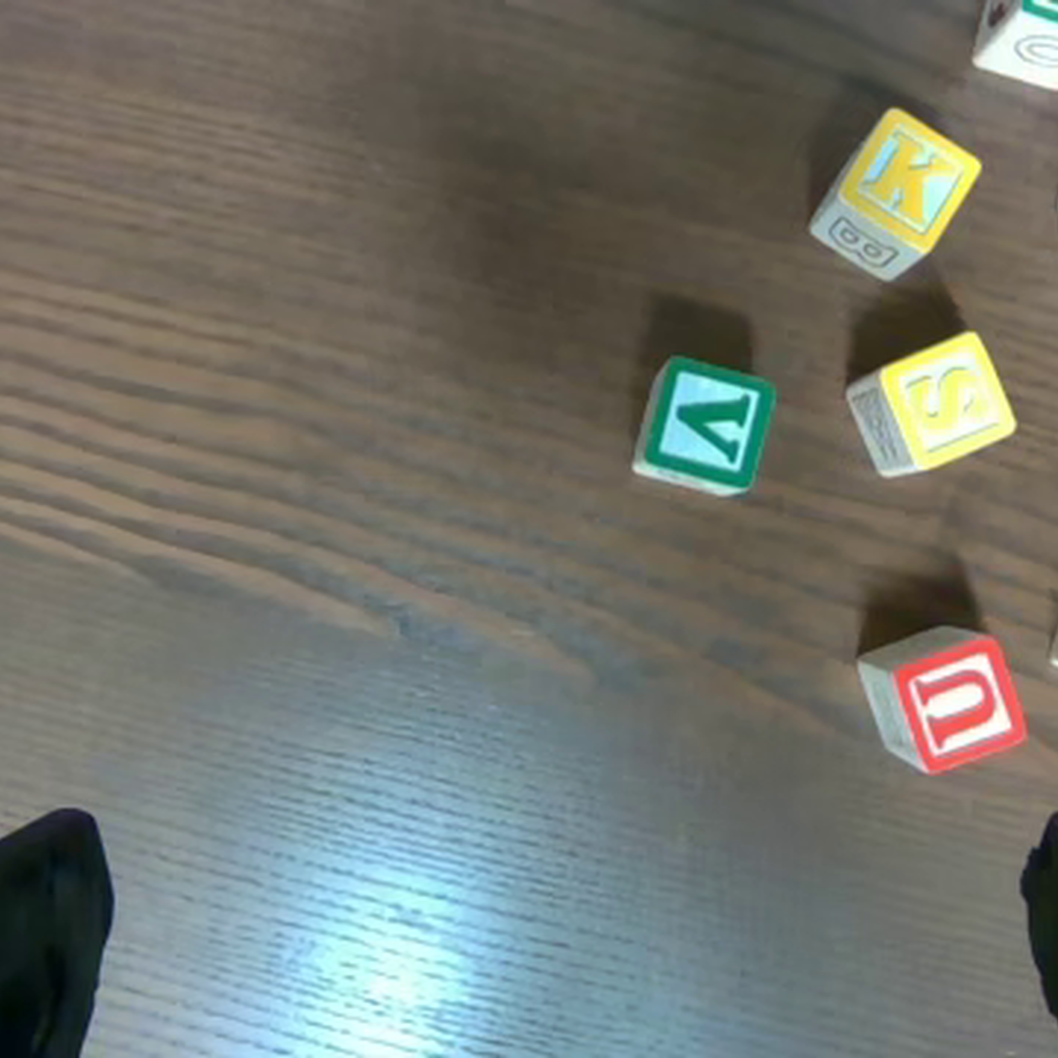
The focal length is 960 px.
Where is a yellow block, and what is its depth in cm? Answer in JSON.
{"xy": [909, 180], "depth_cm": 26.0}
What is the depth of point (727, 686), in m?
0.286
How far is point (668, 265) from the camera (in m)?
0.289
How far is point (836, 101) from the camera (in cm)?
29.1
